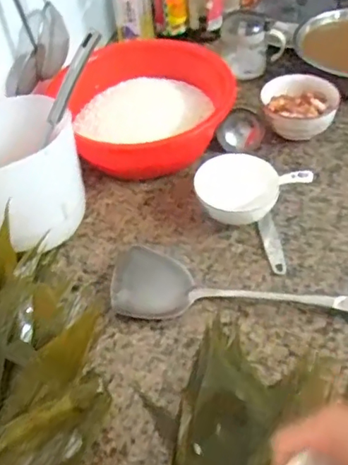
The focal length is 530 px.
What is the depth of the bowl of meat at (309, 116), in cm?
80.6
